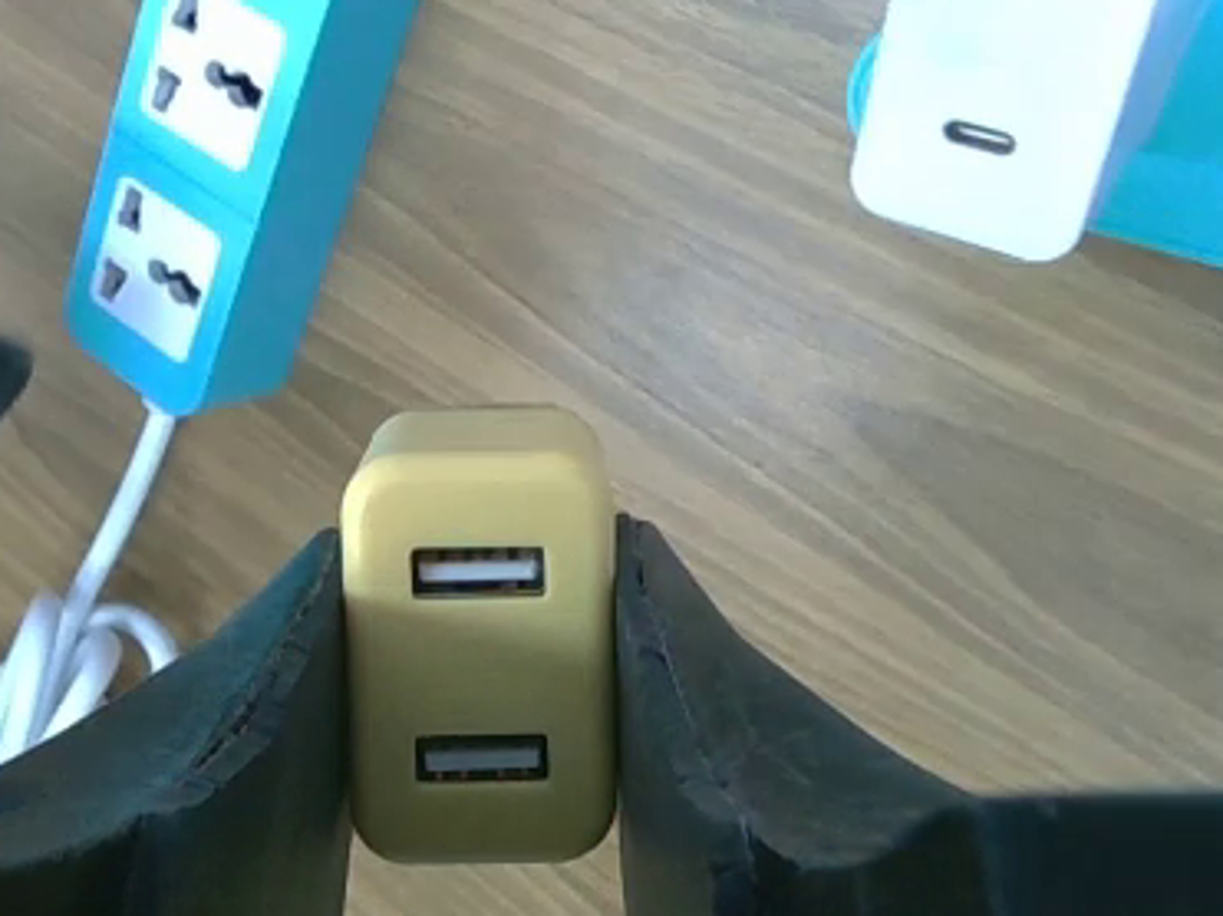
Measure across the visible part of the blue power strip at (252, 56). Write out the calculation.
Physical size ≈ 5.7 cm
Endpoints: (139, 19), (383, 100)
Apparent size = √((383 − 139)² + (100 − 19)²) = 257 px
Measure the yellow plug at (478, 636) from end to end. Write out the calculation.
Physical size ≈ 4.2 cm
Endpoints: (474, 410), (482, 858)
Apparent size = √((482 − 474)² + (858 − 410)²) = 448 px
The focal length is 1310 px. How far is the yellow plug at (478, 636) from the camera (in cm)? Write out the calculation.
Depth = focal length × physical size ÷ apparent size = 1310 × 4.2 ÷ 448 = 12.3 cm
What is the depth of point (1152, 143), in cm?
19.4
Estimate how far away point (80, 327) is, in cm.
32.1
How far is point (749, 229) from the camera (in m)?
0.262
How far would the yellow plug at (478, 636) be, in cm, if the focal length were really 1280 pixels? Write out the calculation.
Depth = focal length × physical size ÷ apparent size = 1280 × 4.2 ÷ 448 = 12.0 cm
